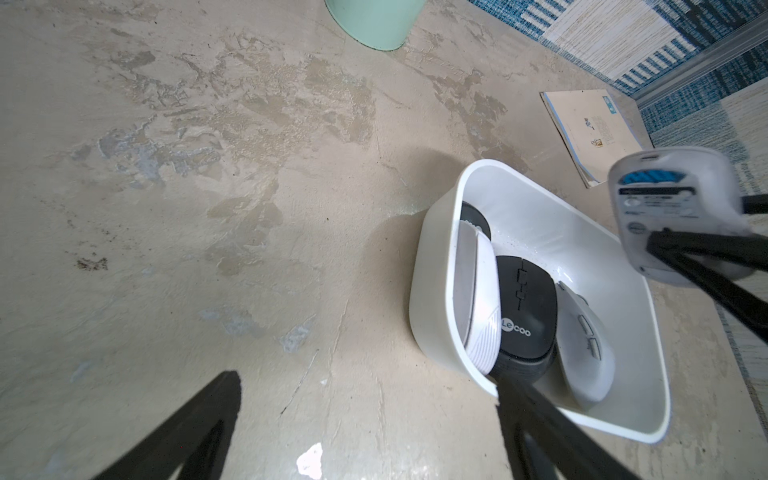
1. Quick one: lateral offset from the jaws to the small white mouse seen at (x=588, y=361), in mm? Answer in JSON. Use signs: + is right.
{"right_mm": 187}
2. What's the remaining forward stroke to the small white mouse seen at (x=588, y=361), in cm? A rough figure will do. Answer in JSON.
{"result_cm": 10}
